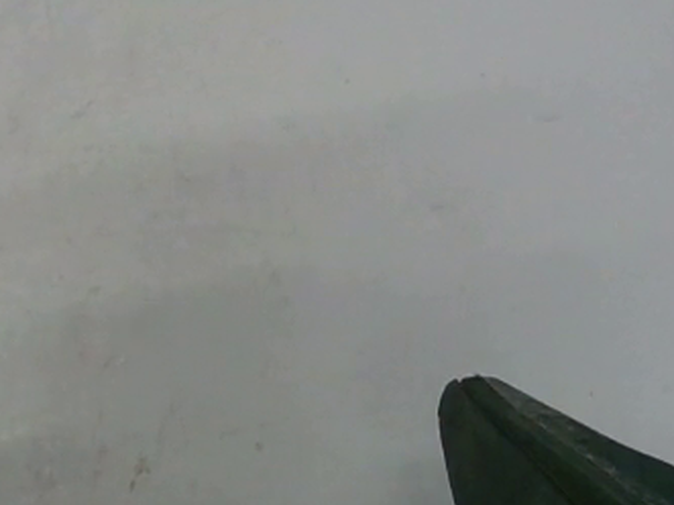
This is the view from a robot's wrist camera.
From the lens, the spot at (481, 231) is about 24.4cm away.
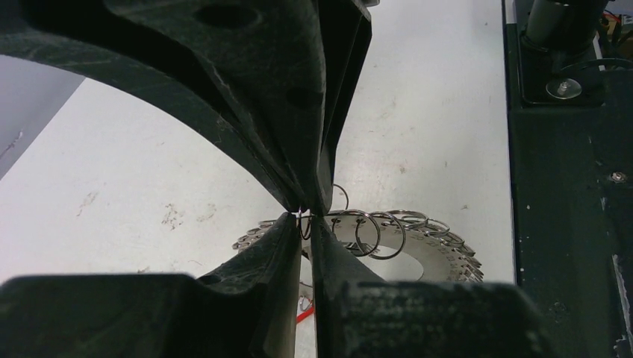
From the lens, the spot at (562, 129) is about 30.9cm away.
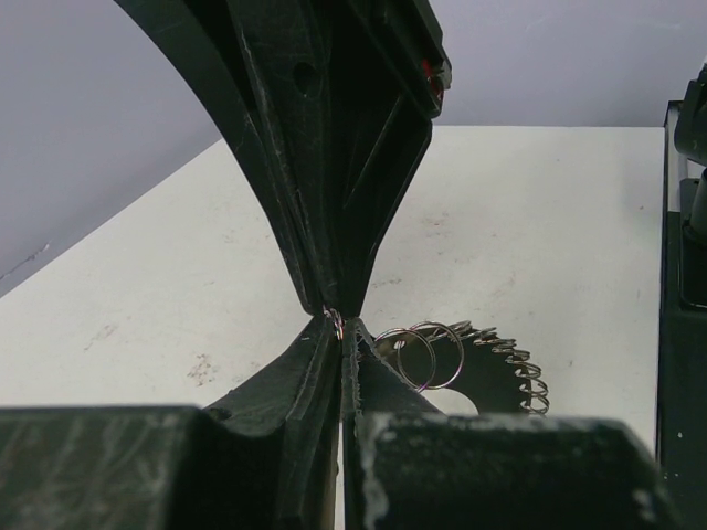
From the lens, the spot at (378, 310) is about 44.3cm away.
